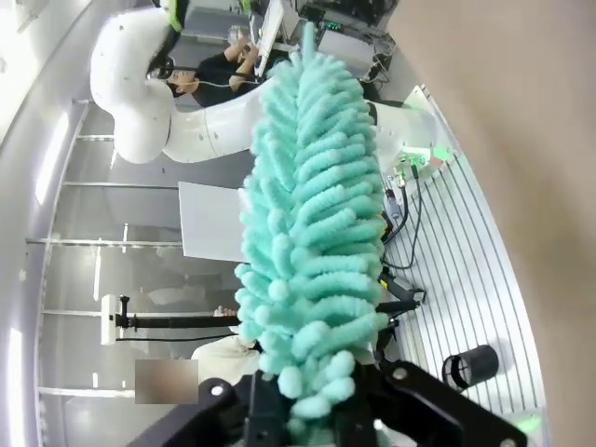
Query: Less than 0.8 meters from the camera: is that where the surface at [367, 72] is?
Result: No
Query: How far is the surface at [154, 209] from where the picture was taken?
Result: 2.87 meters
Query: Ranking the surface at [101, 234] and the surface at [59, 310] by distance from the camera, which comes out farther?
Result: The surface at [101, 234]
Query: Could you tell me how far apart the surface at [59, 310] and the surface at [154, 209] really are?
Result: 1.26 meters
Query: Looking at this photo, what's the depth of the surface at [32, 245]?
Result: 2.15 meters
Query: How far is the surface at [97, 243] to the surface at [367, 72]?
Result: 2.48 meters
